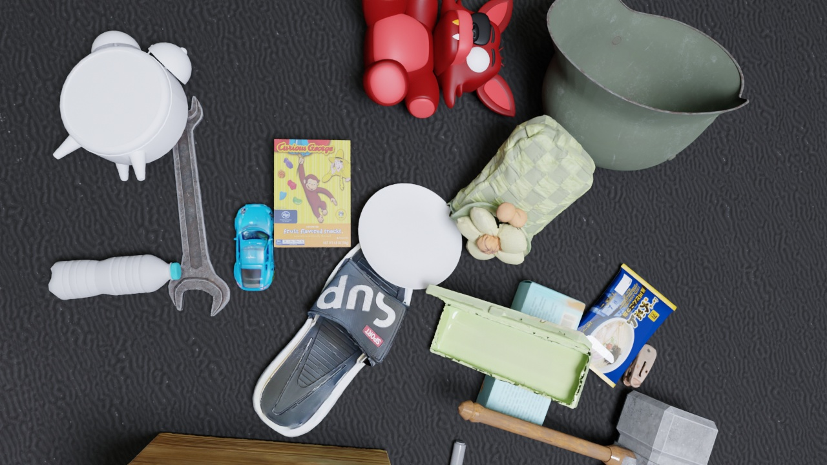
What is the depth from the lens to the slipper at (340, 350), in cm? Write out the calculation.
Edges: (383, 278), (278, 432)
True size parallel to the image plane: about 22.1 cm
Size in pixels = sqrt((383 - 278)^2 + (432 - 278)^2) = 186 px
Focal length: about 590 px
Depth = focal length * true size / size in pixels = 590 * 22.1 / 186 = 70.1 cm
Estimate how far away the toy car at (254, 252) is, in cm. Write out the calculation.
Edges: (254, 203), (254, 291)
True size parallel to the image plane: about 10.4 cm
Size in pixels = 291 - 203 = 88 px
Depth = focal length * true size / size in pixels = 590 * 10.4 / 88 = 69.7 cm
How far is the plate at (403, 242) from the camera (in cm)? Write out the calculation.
Edges: (408, 183), (408, 289)
True size parallel to the image plane: about 13.0 cm
Size in pixels = 289 - 183 = 106 px
Depth = focal length * true size / size in pixels = 590 * 13.0 / 106 = 72.4 cm
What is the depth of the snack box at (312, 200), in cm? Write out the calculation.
Edges: (312, 140), (312, 247)
True size parallel to the image plane: about 13.0 cm
Size in pixels = 247 - 140 = 107 px
Depth = focal length * true size / size in pixels = 590 * 13.0 / 107 = 71.7 cm
